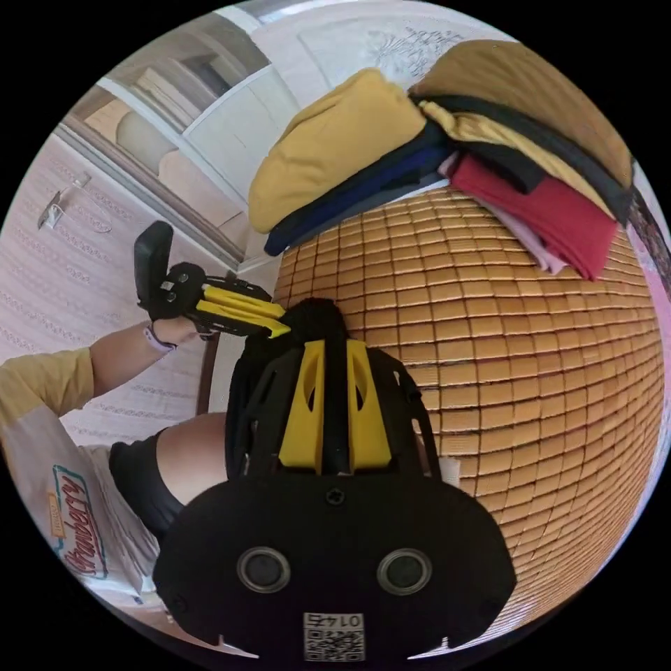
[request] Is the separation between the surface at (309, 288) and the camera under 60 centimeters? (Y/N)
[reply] Y
